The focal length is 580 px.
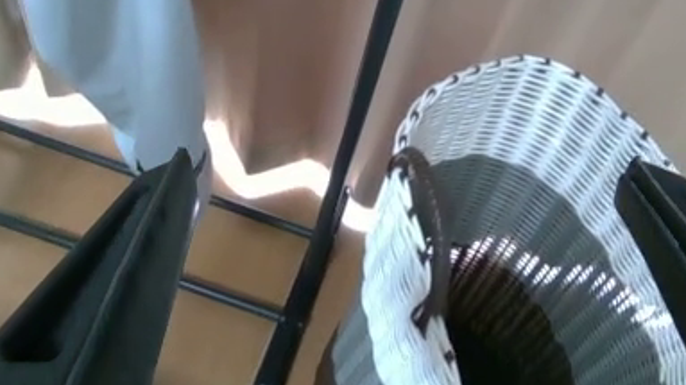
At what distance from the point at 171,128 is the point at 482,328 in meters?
0.557

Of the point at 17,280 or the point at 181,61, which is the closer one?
the point at 181,61

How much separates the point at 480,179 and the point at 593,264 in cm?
18.5

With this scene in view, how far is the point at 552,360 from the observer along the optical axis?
0.812 metres

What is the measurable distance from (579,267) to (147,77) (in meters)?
0.587

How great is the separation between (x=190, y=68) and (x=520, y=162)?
0.466m

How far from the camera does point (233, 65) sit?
0.940m

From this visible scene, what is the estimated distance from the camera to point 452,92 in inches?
24.66

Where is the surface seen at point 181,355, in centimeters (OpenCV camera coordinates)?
(-22.8, 23.3, 84.1)

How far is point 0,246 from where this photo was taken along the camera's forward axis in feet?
2.991

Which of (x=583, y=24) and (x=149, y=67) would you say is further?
(x=583, y=24)

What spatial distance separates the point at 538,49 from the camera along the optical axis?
2.568ft

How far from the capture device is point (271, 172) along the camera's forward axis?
1.070 meters

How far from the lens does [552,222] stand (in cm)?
80.2

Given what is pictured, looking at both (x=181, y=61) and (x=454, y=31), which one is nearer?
(x=181, y=61)

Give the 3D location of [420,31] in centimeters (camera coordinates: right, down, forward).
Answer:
(10.7, -22.1, 80.7)

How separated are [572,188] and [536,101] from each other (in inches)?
5.10

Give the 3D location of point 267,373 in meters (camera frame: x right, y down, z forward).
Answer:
(-0.104, 0.256, 0.827)

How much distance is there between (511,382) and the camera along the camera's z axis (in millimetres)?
854

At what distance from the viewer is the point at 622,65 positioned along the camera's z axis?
2.543 feet

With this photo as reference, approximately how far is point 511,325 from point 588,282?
151mm
